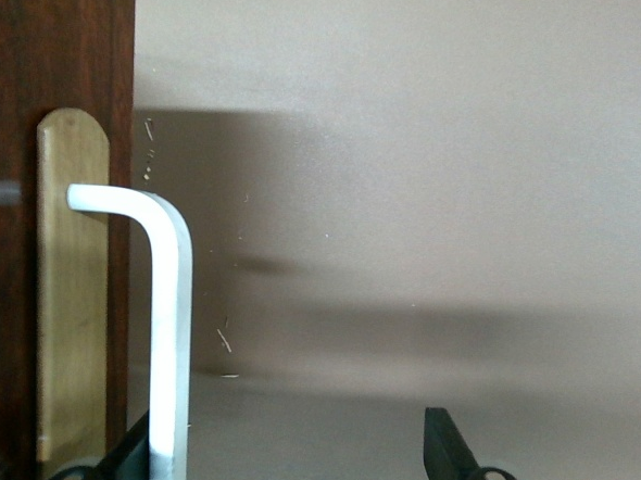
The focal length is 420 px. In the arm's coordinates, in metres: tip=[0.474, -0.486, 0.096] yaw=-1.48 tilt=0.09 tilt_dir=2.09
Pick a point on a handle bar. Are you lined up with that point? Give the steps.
Handle bar: at (168, 340)
Going straight down, the gripper lands at: (325, 333)
Offset right in the image ≈ -0.030 m
Offset up in the image ≈ 0.046 m
Image right, in the arm's axes = (cos(yaw), sin(yaw)) = (cos(-1.48), sin(-1.48)) = (0.091, -0.996)
Image up, in the arm's axes = (-sin(yaw), cos(yaw)) = (0.996, 0.091)
Move = offset right × image right + offset up × image up = -0.030 × (0.091, -0.996) + 0.046 × (0.996, 0.091) = (0.043, 0.034) m
New position = tip + move = (0.474, -0.486) + (0.043, 0.034) = (0.517, -0.452) m
Distance to move = √(0.043² + 0.034²) = 0.055 m
Lined up (within 0.02 m)? 0.055 ≥ 0.02, so no
